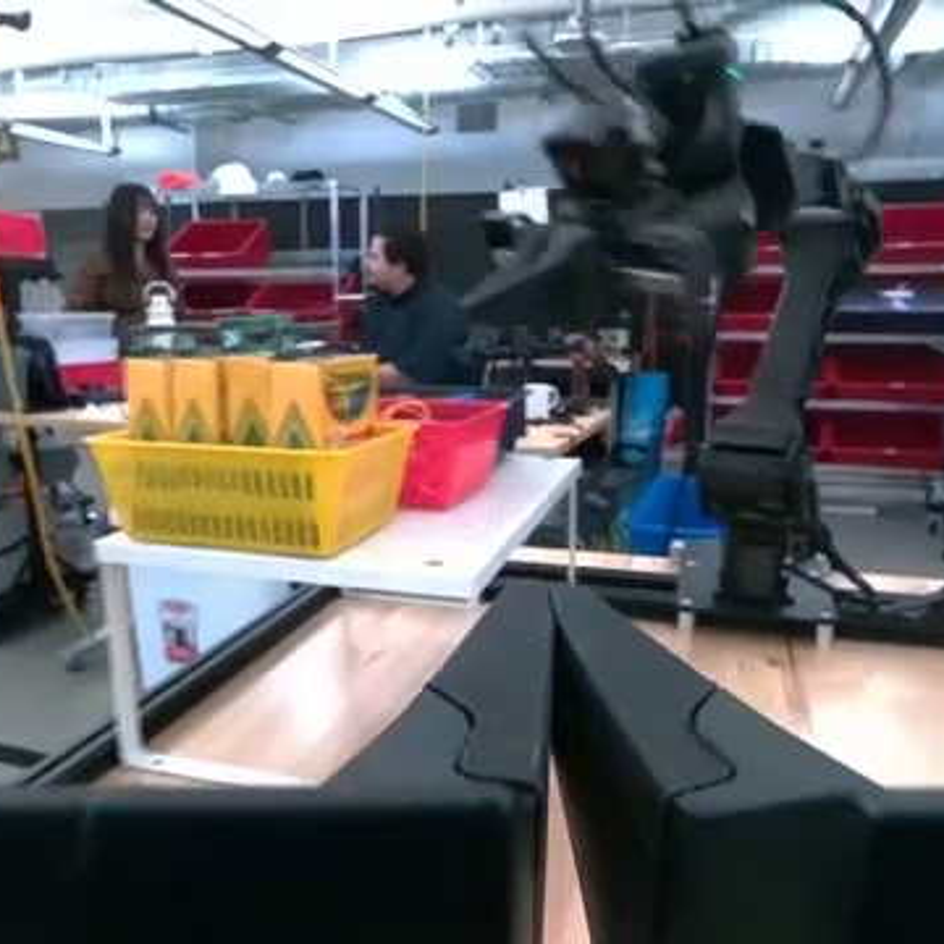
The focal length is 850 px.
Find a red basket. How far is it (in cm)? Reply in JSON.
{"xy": [473, 428], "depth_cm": 54.3}
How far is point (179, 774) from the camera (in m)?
0.48
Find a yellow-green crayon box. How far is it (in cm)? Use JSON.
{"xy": [326, 384], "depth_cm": 42.2}
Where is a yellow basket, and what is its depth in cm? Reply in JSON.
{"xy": [297, 502], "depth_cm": 41.7}
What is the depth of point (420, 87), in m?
4.53
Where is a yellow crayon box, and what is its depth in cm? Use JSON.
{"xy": [177, 410], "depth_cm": 44.1}
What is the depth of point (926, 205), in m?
3.62
